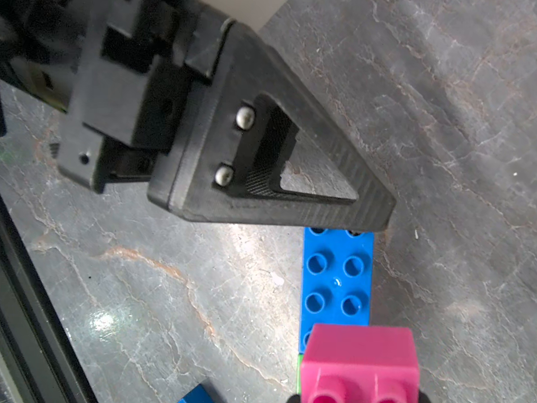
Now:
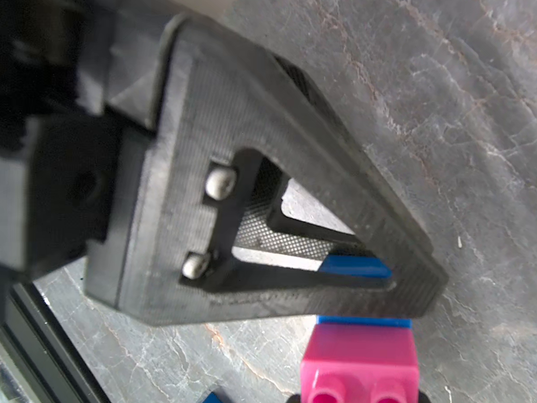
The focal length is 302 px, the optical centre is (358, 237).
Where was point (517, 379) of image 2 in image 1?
[470, 354]
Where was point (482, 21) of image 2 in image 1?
[424, 73]
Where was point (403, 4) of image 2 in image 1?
[368, 62]
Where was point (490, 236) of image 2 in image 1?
[439, 229]
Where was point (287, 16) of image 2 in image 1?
hidden
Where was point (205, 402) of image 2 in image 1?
[192, 392]
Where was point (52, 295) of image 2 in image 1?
[58, 294]
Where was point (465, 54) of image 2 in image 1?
[413, 95]
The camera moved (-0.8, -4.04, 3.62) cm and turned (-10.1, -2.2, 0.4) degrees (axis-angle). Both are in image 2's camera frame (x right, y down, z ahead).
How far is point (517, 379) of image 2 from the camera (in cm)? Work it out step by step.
Same point in image 1: (470, 354)
Lens distortion: small, but non-square pixels can throw off triangulation
Depth ≈ 17.4 cm
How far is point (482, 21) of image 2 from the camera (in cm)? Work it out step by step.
Same point in image 1: (424, 73)
Lens distortion: small, but non-square pixels can throw off triangulation
Depth ≈ 14.0 cm
